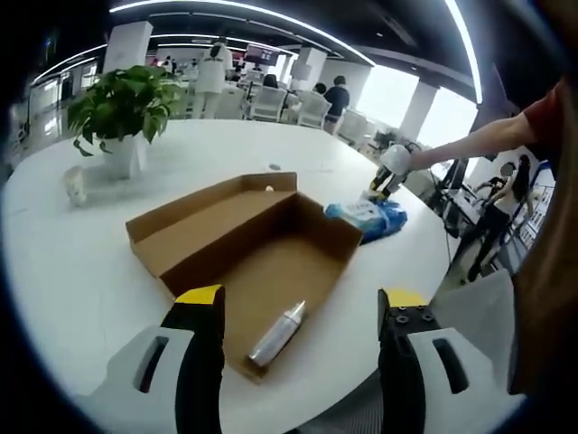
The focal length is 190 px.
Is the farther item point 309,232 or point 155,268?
point 309,232

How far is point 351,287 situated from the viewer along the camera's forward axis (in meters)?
0.337

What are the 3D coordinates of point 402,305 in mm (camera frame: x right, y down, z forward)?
(56, 51, 81)

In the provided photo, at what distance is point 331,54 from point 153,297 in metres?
7.336

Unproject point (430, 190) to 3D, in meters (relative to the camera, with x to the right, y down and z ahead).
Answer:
(1.644, -0.235, 1.944)

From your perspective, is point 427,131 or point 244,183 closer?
point 244,183

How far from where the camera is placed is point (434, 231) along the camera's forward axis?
63.9 centimetres

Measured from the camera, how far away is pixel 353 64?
4.696m

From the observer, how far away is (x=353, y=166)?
2.878 ft

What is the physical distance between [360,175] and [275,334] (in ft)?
2.456

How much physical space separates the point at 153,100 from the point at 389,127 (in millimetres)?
5185

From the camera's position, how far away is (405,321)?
6.9 cm

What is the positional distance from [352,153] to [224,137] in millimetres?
724

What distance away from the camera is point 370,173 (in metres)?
0.894

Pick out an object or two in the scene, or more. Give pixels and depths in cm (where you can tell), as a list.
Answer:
- silver spray bottle [277,334]: 20.9 cm
- potted plant [122,108]

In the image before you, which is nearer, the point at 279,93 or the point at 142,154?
the point at 142,154

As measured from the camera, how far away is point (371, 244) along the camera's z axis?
1.493 ft

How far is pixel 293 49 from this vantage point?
16.317 ft
